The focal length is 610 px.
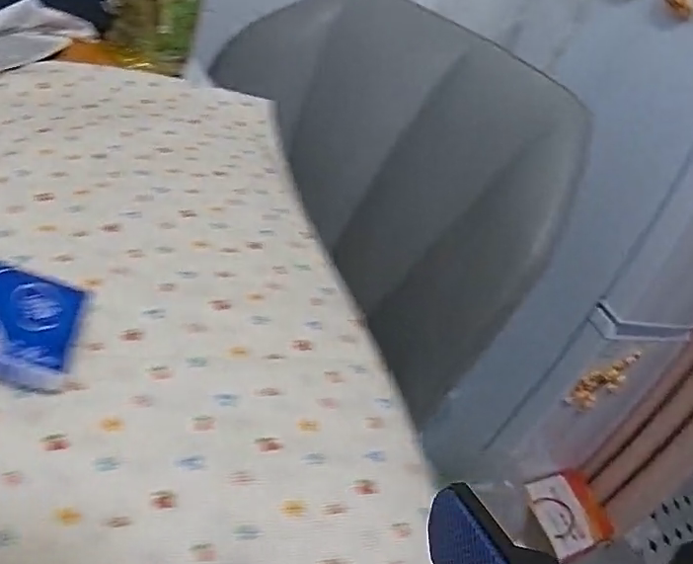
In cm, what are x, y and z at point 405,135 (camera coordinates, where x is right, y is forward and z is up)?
(7.5, 71.2, 17.2)

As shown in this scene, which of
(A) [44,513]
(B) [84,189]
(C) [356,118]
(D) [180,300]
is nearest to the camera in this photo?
(A) [44,513]

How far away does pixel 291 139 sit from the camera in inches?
29.41

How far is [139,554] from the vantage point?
183 millimetres

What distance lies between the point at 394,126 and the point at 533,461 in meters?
0.87

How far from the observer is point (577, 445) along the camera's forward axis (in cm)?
135.0

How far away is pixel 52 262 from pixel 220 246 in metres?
0.10

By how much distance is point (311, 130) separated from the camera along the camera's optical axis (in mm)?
739

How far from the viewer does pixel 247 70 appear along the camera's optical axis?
72.1 centimetres

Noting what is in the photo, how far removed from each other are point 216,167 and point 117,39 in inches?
9.17

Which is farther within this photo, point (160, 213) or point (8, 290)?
point (160, 213)

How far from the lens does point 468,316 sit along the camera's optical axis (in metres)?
0.58

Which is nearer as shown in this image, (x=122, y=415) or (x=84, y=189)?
(x=122, y=415)

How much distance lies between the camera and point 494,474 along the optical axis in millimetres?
1069

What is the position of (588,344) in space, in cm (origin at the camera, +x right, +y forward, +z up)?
(45.4, 105.8, -10.4)

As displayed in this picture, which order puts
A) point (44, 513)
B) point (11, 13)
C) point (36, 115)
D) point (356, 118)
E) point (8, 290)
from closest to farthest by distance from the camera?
1. point (44, 513)
2. point (8, 290)
3. point (36, 115)
4. point (11, 13)
5. point (356, 118)

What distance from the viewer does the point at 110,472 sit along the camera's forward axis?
0.20m

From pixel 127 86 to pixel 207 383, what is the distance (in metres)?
0.34

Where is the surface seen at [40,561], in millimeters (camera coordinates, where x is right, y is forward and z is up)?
(-95, 163, -91)

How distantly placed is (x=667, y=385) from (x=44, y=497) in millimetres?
1455

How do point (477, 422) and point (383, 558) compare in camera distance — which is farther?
point (477, 422)

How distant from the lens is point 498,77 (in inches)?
26.18

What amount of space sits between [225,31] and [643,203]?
2.563 feet
